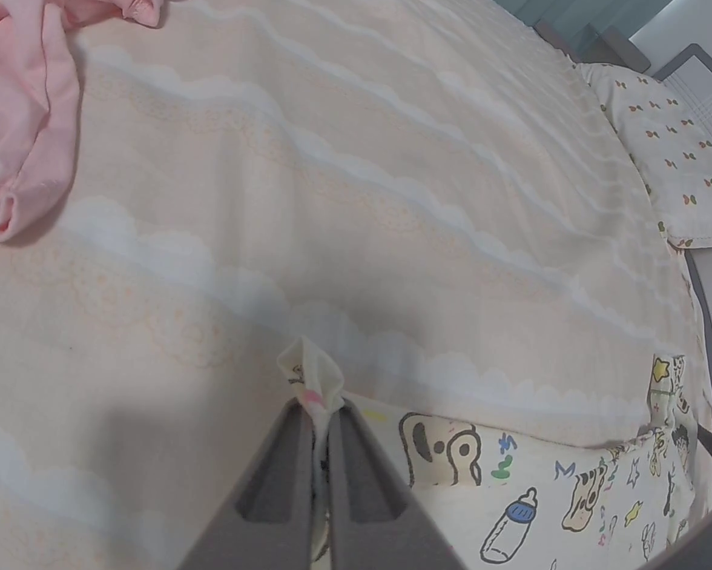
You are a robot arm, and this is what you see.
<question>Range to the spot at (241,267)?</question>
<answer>9.6 centimeters</answer>
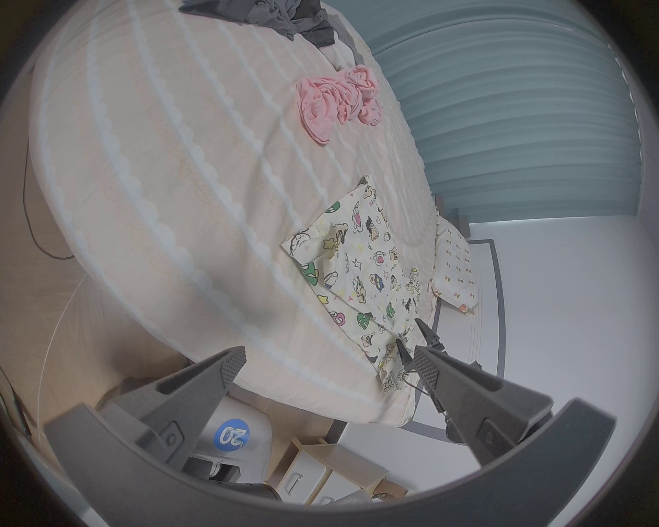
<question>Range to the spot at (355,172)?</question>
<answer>36.3 centimeters</answer>
